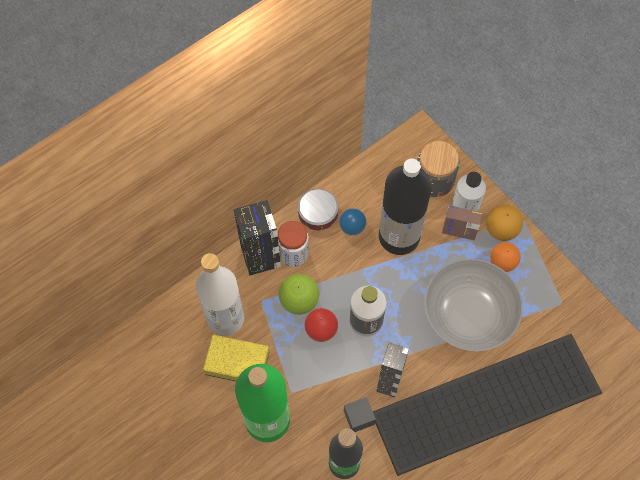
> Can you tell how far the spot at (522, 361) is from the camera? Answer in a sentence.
Along the camera's viewing axis, the spot at (522, 361) is 6.2 feet out.
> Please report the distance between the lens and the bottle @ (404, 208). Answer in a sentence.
The range from the camera to the bottle @ (404, 208) is 5.9 feet.
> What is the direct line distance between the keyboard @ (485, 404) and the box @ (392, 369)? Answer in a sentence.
The distance of the keyboard @ (485, 404) from the box @ (392, 369) is about 0.8 feet.
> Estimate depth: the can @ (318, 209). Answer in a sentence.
The depth of the can @ (318, 209) is 6.6 feet.
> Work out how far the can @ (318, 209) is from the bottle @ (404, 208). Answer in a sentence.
The can @ (318, 209) and the bottle @ (404, 208) sit about 0.9 feet from each other.
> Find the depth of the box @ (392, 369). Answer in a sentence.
Seen from the camera, the box @ (392, 369) lies at a depth of 5.7 feet.
